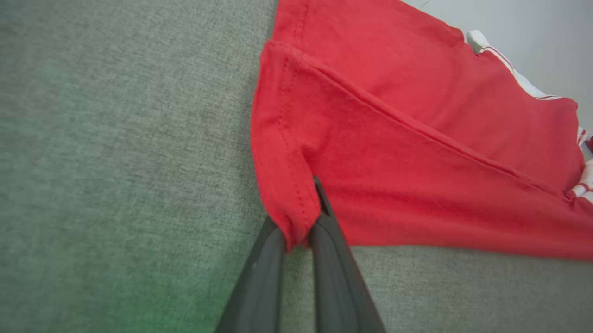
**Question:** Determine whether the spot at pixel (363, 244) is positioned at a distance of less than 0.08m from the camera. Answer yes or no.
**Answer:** no

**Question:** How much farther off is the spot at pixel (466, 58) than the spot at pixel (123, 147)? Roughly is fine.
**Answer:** 0.13m

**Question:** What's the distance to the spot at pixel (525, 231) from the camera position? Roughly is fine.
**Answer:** 0.15m

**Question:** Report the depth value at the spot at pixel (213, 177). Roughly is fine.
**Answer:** 0.09m

